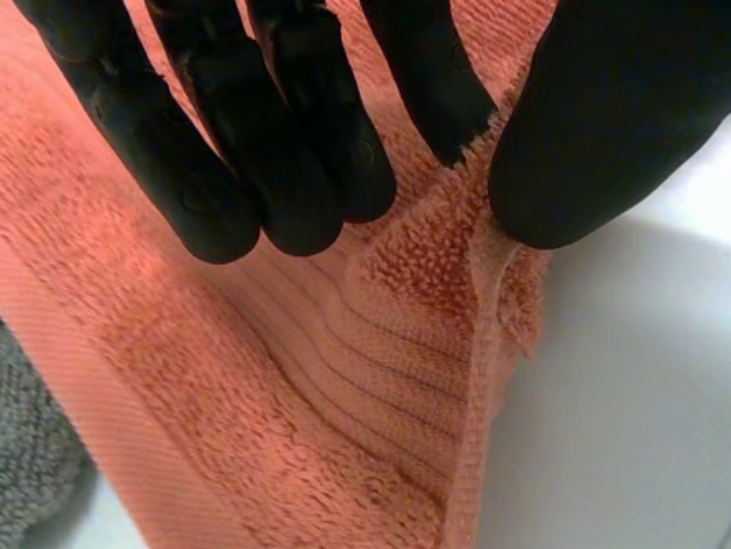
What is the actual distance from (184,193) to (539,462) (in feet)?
0.253

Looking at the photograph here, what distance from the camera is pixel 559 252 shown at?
0.125 meters

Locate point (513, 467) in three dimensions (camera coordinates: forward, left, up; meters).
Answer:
(0.113, -0.026, -0.034)

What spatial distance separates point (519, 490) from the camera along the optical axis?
11.1 centimetres

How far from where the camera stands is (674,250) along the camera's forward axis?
0.115 metres

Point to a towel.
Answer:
(308, 405)

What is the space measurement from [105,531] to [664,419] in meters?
0.140

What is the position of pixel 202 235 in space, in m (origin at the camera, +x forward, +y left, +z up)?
(0.115, 0.029, 0.007)

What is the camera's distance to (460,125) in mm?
136

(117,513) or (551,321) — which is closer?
(551,321)

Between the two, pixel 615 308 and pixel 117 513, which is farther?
pixel 117 513

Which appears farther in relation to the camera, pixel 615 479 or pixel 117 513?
pixel 117 513

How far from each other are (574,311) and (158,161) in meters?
0.080

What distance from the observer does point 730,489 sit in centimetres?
9.4

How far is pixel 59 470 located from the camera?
0.169 metres

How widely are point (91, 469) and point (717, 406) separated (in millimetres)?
160

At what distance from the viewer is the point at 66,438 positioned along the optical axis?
0.561 ft

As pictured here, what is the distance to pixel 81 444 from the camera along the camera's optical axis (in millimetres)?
177
